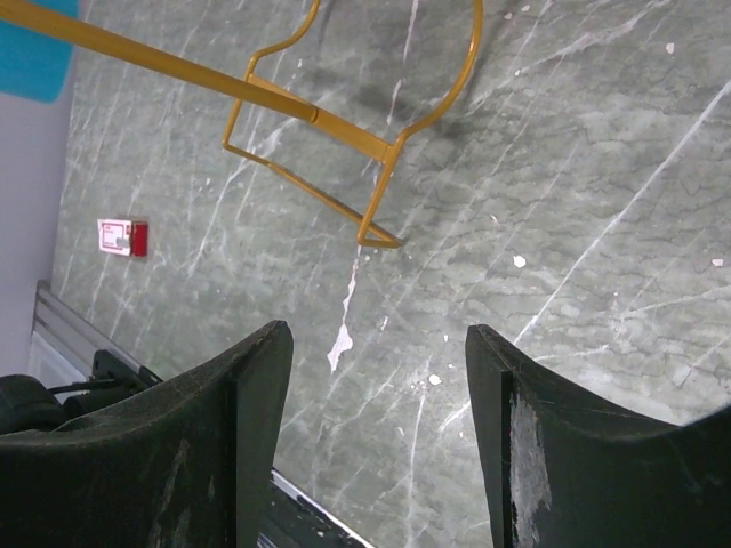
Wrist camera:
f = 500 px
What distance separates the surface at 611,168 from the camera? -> around 24.9 cm
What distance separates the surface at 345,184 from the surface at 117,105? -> around 35.6 cm
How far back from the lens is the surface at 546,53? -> around 27.0 cm
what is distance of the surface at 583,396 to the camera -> around 8.5 cm
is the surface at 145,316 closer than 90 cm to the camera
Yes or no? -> yes
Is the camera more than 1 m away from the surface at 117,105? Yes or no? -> no
